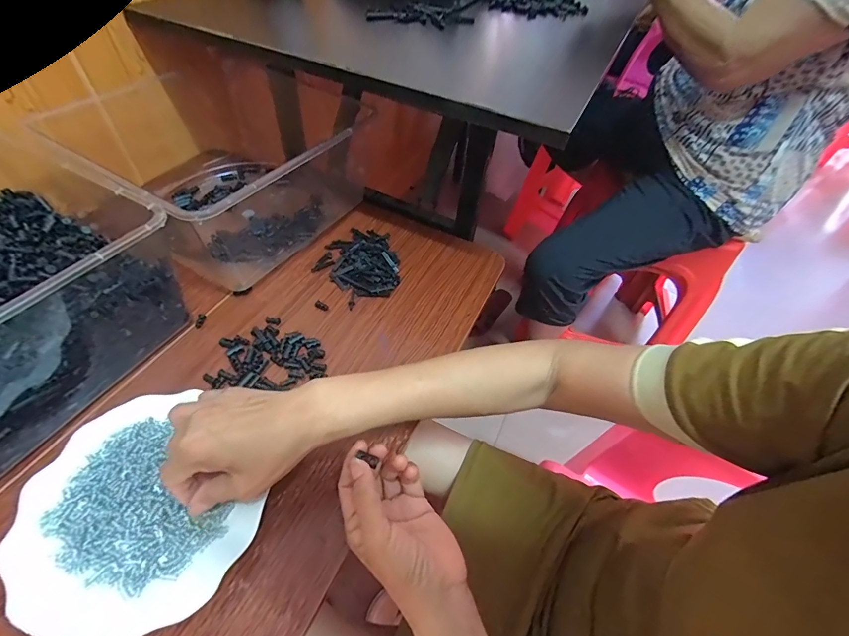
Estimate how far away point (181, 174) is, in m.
0.518
